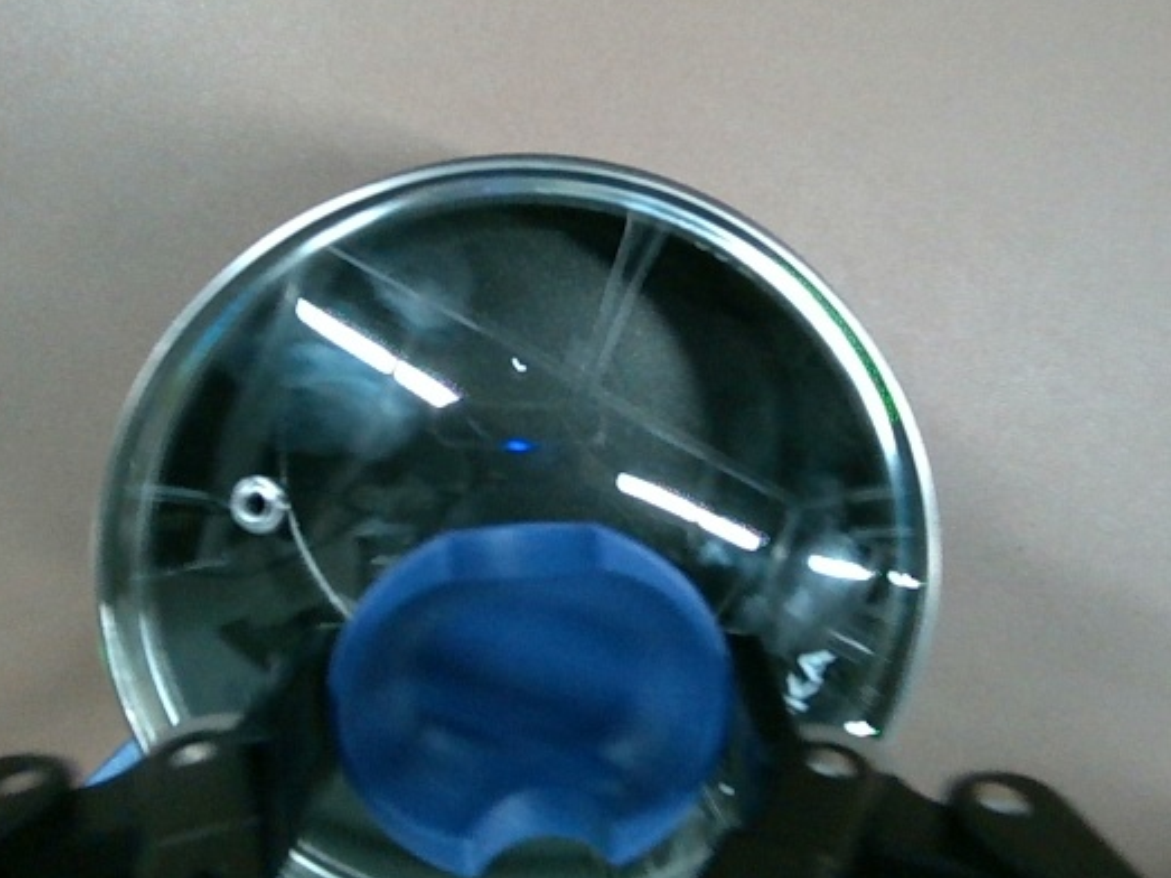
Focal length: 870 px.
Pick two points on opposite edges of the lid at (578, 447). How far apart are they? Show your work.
True size ~ 15.8 cm
Opposite edges: (115, 454), (919, 442)
Apparent size = sqrt((919 - 115)**2 + (454 - 442)**2) = 804 px
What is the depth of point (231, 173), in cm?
24.5
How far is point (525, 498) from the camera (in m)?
0.23
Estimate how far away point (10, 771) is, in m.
0.11
